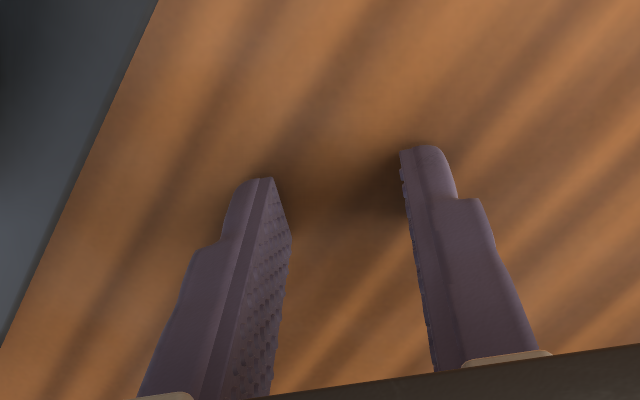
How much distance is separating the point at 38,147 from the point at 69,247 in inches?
1.22

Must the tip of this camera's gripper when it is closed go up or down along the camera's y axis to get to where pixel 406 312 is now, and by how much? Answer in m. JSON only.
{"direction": "down", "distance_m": 0.034}

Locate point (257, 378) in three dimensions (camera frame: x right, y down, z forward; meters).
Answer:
(-0.011, 0.032, 0.107)

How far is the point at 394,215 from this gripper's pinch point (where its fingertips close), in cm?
1.5

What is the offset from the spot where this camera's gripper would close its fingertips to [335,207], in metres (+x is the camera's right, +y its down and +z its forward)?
(-0.002, 0.003, 0.002)

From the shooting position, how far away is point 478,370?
0.207 ft

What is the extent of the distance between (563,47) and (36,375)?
7.14 inches

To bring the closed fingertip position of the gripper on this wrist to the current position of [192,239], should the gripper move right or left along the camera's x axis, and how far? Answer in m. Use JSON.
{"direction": "left", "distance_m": 0.041}

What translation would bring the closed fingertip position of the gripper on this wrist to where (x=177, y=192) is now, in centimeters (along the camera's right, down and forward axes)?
(-4.3, -0.1, 0.2)

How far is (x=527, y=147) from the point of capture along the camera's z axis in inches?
5.66

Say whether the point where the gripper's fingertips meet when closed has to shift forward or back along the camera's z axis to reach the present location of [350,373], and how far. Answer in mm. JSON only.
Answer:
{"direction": "forward", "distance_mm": 31}

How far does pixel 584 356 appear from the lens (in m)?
0.061

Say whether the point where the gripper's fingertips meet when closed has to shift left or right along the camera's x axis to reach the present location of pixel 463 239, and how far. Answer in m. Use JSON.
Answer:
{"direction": "right", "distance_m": 0.020}

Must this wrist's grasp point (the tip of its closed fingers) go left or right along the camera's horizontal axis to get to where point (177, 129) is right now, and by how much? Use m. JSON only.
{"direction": "left", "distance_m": 0.041}

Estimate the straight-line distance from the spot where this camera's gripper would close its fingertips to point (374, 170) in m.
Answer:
0.011

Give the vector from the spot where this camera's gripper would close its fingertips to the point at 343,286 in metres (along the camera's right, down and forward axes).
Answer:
(0.001, 0.025, 0.014)

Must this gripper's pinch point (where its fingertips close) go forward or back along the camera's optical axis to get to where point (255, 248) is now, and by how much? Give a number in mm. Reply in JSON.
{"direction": "back", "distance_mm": 31}

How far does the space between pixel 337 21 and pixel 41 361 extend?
5.55 inches

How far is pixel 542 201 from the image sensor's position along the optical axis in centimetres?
15.1

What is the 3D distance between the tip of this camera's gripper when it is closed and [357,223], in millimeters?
9
